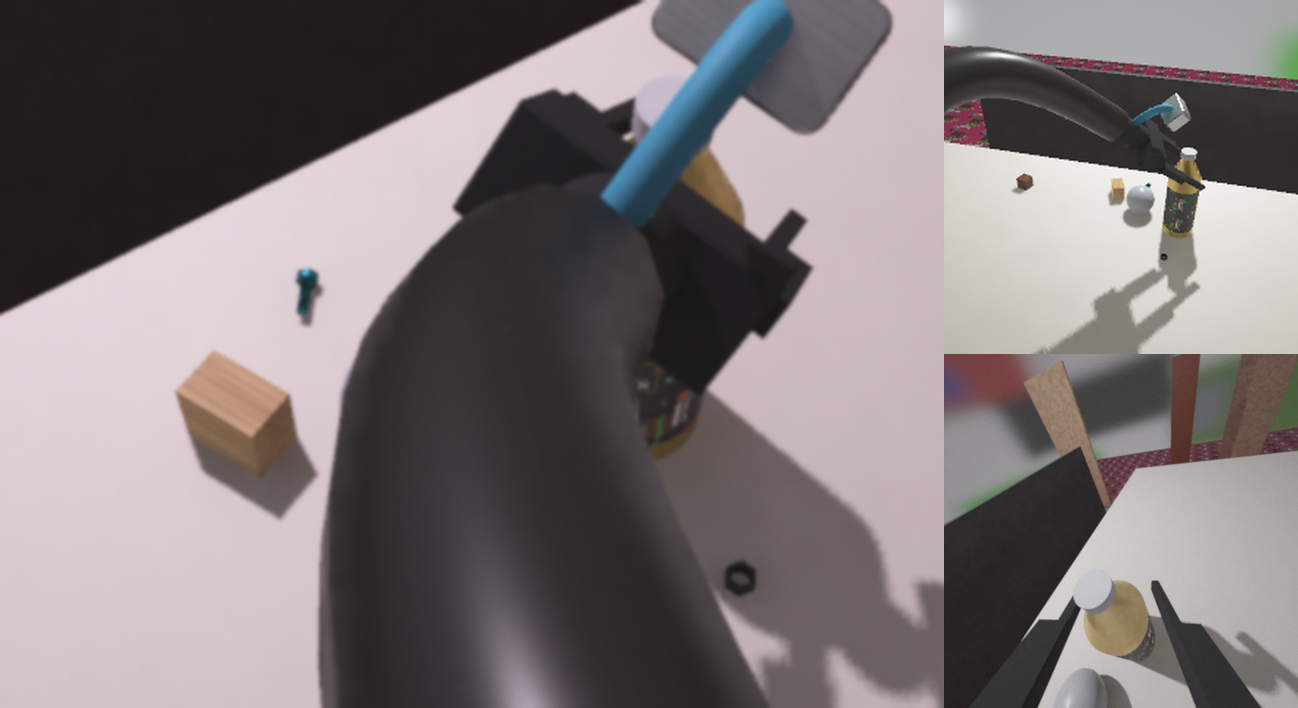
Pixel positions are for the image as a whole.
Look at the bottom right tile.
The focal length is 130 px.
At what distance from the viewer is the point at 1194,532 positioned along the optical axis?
0.358 metres

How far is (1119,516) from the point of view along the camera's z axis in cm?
48.8

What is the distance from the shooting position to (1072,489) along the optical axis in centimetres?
79.1

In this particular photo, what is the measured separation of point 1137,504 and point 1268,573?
39.0 centimetres

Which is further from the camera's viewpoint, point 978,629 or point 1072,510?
point 1072,510

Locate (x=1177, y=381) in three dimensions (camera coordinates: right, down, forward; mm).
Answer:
(391, -1033, 922)

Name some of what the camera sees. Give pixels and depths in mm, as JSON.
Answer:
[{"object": "ball", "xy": [1082, 691], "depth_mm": 157}, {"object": "bottle", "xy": [1118, 619], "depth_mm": 109}]

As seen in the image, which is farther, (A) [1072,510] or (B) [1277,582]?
(A) [1072,510]

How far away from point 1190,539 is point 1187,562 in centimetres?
6.8

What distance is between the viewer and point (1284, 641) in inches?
7.37

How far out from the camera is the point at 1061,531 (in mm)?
742

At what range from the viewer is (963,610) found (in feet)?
1.389

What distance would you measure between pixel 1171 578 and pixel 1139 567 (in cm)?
7.3

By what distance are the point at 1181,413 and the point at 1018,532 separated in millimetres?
1356

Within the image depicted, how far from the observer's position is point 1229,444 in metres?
1.956

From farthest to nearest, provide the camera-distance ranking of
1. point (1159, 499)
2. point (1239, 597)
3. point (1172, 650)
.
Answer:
point (1159, 499) → point (1239, 597) → point (1172, 650)

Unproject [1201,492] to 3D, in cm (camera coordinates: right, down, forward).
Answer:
(28.8, -13.9, 47.6)

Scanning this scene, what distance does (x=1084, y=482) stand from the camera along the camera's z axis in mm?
880
